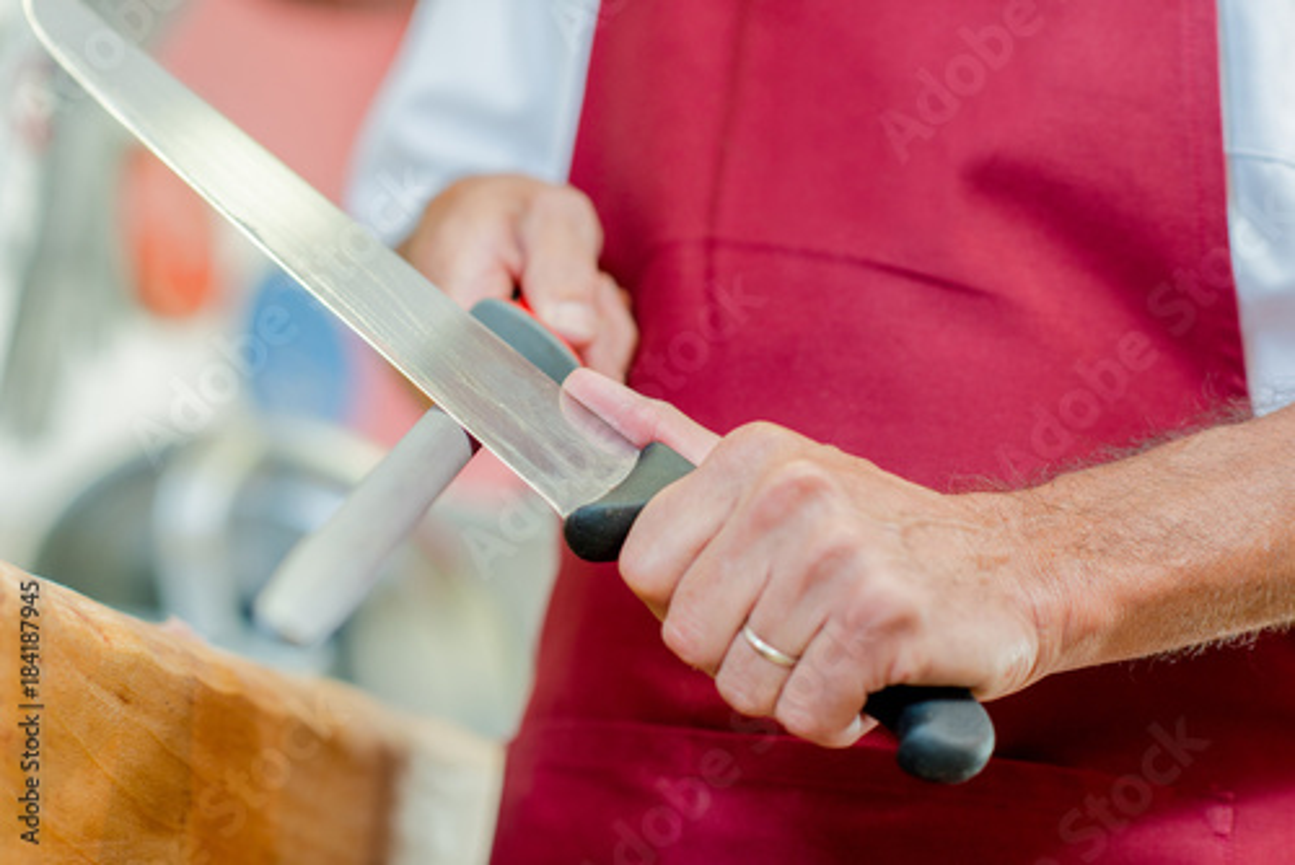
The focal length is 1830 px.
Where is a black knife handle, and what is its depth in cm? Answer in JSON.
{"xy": [897, 708], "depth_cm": 52.8}
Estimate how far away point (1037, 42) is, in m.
0.726
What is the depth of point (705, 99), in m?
0.765
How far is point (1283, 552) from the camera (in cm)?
59.6
